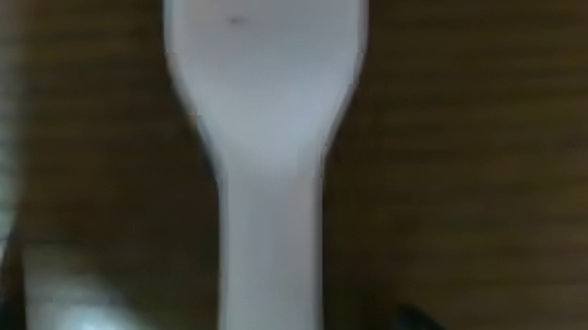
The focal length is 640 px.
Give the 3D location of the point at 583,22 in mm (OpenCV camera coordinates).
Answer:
(40, -20, 94)

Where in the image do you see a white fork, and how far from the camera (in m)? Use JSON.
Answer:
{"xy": [268, 65], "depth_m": 0.085}

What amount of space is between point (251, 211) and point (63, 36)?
0.119 feet

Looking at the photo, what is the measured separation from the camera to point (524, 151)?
0.321 ft

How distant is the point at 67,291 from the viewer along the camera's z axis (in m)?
0.095

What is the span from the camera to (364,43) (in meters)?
0.091

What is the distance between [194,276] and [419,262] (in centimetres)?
3.4

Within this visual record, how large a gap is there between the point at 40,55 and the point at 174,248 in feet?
0.114

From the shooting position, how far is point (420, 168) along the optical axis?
96 mm

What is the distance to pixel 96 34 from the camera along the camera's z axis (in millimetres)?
85

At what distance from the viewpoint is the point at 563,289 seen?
0.342 feet

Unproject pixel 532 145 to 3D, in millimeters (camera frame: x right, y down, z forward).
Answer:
(34, -3, 98)

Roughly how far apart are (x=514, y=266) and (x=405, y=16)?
4.1 centimetres

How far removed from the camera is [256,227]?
0.299 ft

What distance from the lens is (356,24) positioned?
3.41 inches
